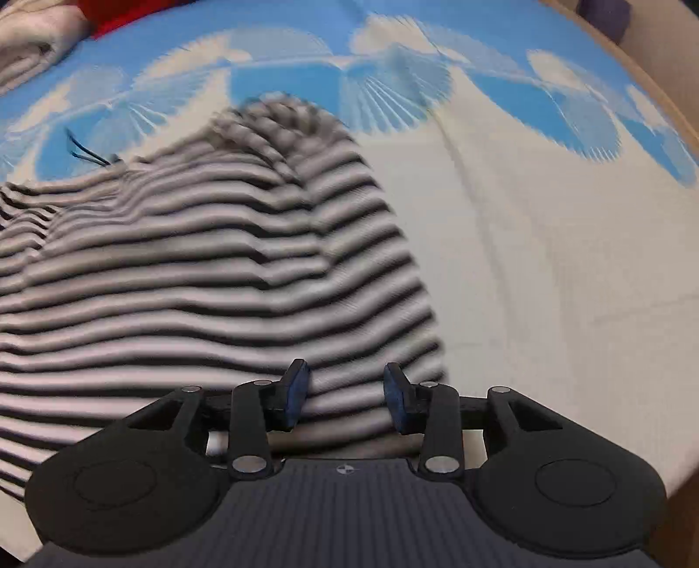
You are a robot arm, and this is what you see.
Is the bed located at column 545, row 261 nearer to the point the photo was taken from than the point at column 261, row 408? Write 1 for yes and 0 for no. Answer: 0
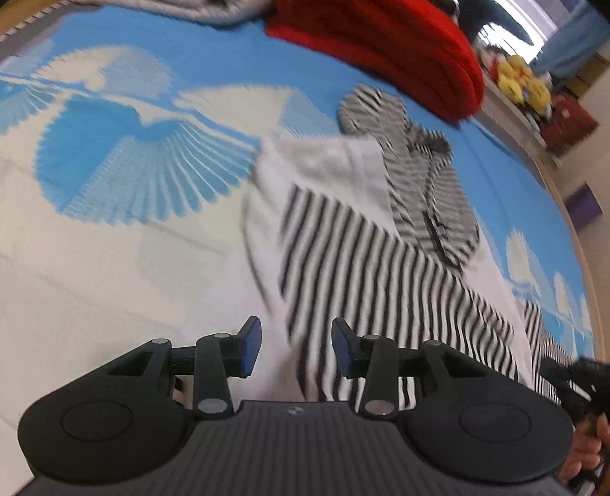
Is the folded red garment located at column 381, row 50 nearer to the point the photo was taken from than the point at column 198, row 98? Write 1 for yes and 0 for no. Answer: 0
